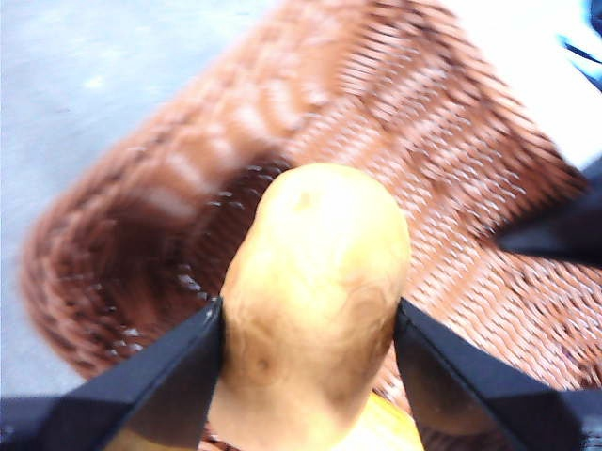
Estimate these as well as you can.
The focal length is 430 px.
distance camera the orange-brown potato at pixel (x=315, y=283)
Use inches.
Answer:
4.2in.
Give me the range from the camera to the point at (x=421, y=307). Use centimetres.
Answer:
29.5cm.
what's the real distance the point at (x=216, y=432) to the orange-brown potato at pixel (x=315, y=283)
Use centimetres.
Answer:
6.3cm.
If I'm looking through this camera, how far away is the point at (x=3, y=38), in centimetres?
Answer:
40.1cm.
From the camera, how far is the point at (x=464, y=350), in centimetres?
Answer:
10.1cm.
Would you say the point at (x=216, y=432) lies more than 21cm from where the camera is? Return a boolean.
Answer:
False
